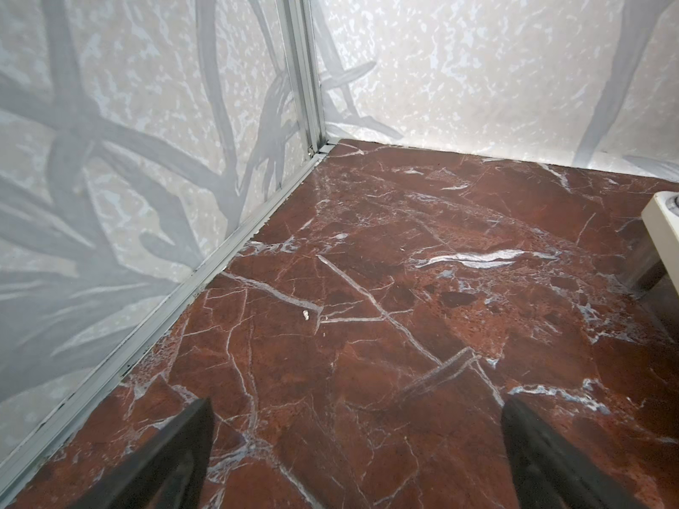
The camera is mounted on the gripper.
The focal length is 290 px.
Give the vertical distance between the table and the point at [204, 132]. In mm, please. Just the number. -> 69
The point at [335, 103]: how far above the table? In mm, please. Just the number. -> 34
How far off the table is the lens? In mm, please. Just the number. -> 189
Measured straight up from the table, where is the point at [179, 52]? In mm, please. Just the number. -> 137
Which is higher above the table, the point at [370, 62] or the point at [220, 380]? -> point at [370, 62]
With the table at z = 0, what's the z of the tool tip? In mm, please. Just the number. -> 87
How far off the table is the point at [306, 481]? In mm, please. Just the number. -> 0
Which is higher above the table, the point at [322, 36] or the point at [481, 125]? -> point at [322, 36]
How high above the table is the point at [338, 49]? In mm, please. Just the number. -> 102
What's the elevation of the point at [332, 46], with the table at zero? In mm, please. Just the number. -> 106
